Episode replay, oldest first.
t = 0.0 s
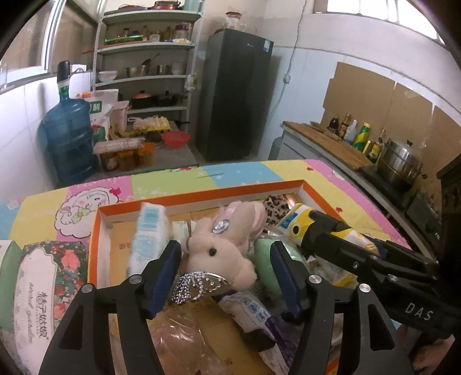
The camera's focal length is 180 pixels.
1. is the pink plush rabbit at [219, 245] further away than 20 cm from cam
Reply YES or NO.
NO
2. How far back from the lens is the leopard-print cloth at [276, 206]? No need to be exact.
about 21 cm
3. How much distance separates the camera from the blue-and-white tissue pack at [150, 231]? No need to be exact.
about 13 cm
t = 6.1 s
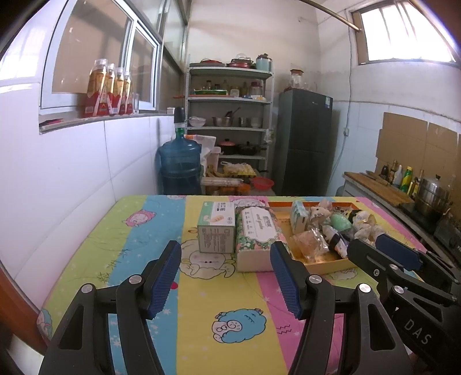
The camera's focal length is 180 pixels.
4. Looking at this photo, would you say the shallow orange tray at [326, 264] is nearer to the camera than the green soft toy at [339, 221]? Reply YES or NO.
YES
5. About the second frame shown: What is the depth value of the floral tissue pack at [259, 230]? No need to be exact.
about 30 cm
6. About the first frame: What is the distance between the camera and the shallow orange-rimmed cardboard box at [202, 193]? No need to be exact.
about 21 cm
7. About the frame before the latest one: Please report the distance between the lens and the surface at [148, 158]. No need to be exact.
about 80 cm
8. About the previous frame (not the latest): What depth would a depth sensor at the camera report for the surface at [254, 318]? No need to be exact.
about 10 cm
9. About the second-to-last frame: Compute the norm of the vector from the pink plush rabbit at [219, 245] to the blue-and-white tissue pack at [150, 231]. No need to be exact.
about 6 cm
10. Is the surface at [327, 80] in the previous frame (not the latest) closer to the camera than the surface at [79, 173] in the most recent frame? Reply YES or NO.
NO
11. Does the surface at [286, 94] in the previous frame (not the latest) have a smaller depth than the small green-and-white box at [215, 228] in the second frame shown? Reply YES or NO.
NO
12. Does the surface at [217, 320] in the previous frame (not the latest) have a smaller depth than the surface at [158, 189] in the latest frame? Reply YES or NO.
YES
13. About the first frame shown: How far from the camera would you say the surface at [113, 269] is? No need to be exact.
about 14 cm
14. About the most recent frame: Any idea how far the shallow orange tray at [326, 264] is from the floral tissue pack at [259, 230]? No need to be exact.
about 14 cm
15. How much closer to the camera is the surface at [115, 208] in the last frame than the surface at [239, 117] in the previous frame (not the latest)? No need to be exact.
134 cm
